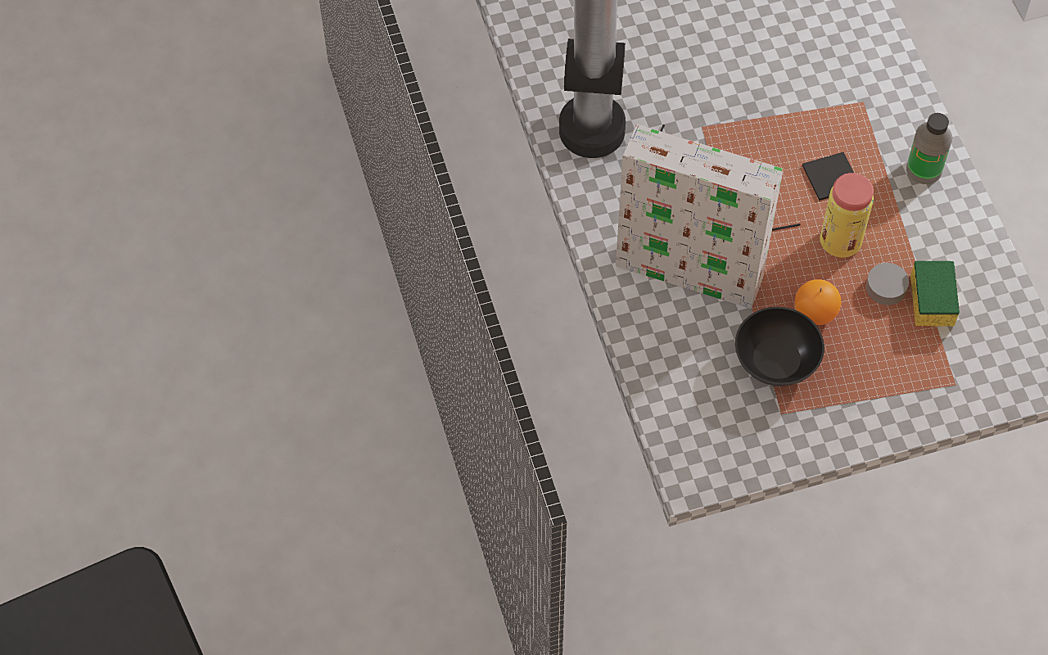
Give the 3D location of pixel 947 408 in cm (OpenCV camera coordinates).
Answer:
(58.8, 11.2, 282.8)

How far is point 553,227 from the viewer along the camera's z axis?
13.133 ft

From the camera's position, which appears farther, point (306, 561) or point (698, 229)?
point (306, 561)

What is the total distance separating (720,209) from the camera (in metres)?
2.722

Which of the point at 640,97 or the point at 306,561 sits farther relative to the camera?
the point at 306,561

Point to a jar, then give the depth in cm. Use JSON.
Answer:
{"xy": [846, 215], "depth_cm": 284.8}

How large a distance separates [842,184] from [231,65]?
1748 mm

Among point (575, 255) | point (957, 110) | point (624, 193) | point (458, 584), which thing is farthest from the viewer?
point (957, 110)

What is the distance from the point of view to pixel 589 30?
2739mm

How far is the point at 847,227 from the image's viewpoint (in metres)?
2.872

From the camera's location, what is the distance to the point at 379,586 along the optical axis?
3.629 meters

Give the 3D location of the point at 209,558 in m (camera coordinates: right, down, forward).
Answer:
(-0.565, 0.415, 3.657)

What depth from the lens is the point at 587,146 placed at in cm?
301.1

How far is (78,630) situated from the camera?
310.2cm

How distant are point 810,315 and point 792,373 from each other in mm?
86

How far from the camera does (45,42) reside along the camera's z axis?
4234 mm

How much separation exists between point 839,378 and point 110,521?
1.486 metres

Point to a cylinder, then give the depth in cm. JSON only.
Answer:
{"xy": [887, 283], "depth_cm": 290.3}

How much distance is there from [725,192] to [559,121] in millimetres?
428
